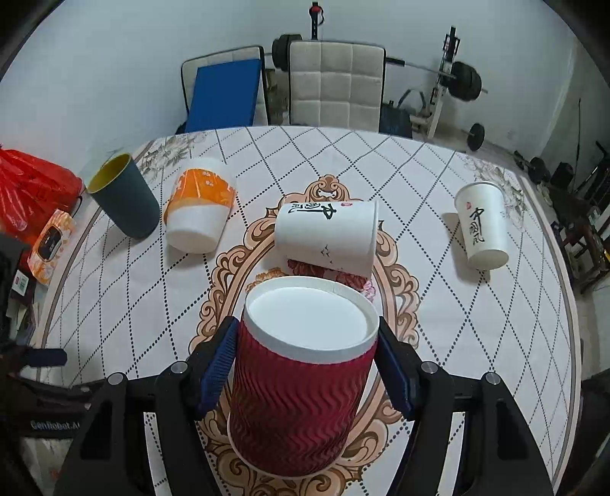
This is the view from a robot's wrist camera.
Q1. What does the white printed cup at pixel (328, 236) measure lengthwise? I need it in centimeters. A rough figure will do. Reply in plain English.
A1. End to end, the white printed cup at pixel (328, 236) spans about 9 cm.

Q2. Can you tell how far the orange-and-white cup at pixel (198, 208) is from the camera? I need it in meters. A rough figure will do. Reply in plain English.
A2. Seen from the camera, the orange-and-white cup at pixel (198, 208) lies at a depth of 0.21 m.

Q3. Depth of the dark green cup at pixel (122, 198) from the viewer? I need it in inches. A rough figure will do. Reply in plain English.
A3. Along the camera's viewing axis, the dark green cup at pixel (122, 198) is 8 in out.

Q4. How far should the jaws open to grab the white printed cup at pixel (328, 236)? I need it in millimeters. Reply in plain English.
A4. The real width of the white printed cup at pixel (328, 236) is roughly 58 mm.

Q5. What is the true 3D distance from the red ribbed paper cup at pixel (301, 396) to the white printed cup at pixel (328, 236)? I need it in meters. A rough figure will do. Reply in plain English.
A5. The white printed cup at pixel (328, 236) lies at a distance from the red ribbed paper cup at pixel (301, 396) of about 0.13 m.

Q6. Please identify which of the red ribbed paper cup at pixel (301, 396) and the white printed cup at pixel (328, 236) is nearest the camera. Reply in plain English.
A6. Weighing the red ribbed paper cup at pixel (301, 396) against the white printed cup at pixel (328, 236) for camera distance, the nearer is the red ribbed paper cup.

